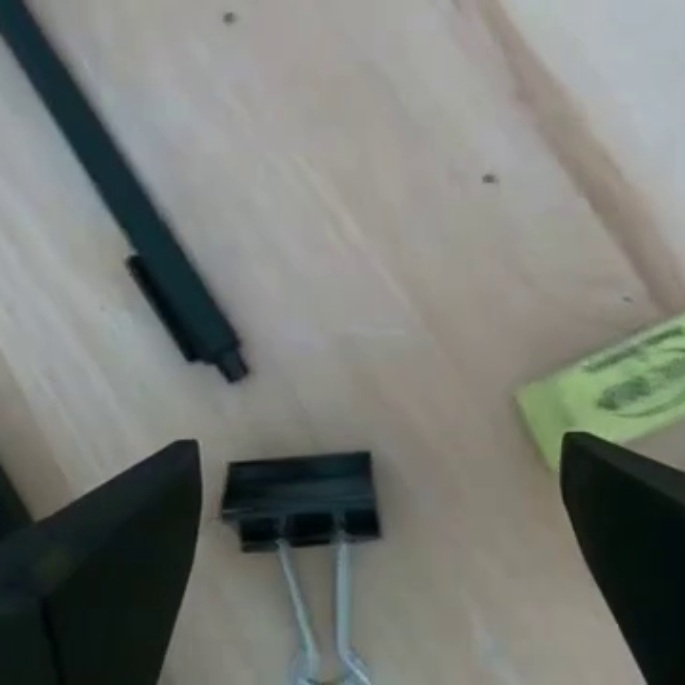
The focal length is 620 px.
- To get the yellow eraser out of the picture by the shortest sideways route, do I slide it left or right?
A. right B. left
- A. right
- Which direction, left or right, do you sweep the yellow eraser to get it closer to the gripper, as the camera sees it?
A. right B. left
- B. left
- If the picture loses rows of pixels from its bottom, does the yellow eraser outlast the black binder clip?
A. yes B. no
- A. yes
